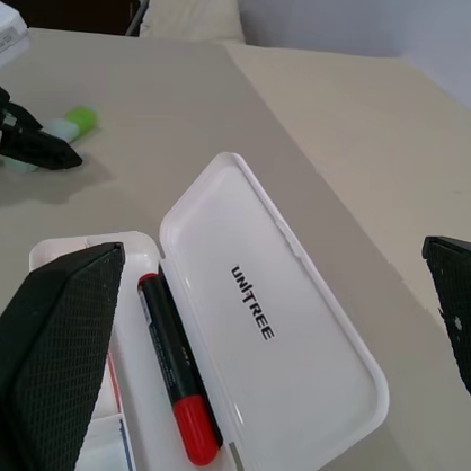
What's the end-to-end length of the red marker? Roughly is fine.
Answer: 5 in
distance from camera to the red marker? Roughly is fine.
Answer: 10 in
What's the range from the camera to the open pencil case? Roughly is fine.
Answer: 10 in
